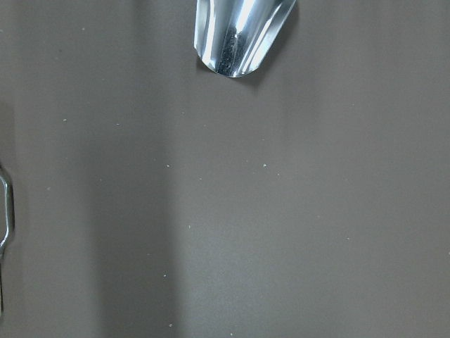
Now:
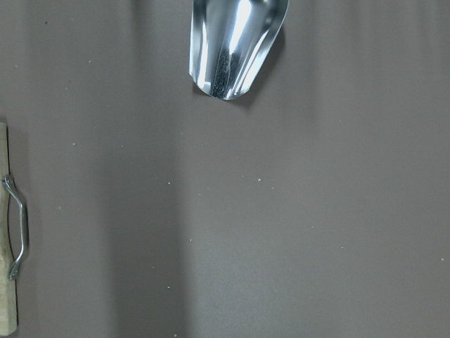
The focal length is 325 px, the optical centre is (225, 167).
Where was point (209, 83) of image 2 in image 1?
[214, 59]
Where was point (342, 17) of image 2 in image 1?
out of view
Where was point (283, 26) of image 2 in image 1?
[297, 0]
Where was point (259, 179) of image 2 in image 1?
[264, 165]
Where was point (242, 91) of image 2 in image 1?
[250, 69]
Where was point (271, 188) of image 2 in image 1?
[277, 174]
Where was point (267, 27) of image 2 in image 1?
[280, 1]
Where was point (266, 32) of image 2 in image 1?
[279, 6]
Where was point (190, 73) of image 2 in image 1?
[195, 46]
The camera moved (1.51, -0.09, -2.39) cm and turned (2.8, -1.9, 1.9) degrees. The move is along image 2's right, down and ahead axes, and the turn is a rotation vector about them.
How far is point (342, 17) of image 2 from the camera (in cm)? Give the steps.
In image 1: out of view, so can't triangulate
Depth by eye ~ 37.2 cm
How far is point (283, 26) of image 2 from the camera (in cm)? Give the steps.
In image 1: (297, 0)
Lens distortion: small
With the camera's turn undone = (297, 0) rotated by (-2.8, 1.9, -1.9) degrees = (301, 16)
Parallax in x = 301 - 283 = 18 px
Pixels from centre = 301 - 225 = 76 px
Depth = (focal length * move right - pixels from centre * move ahead) / parallax = (325 * 1.51 - 76 * (-2.39)) / 18 = (490.75 - (-181.64)) / 18 = 672.39 / 18 = 37.4 cm
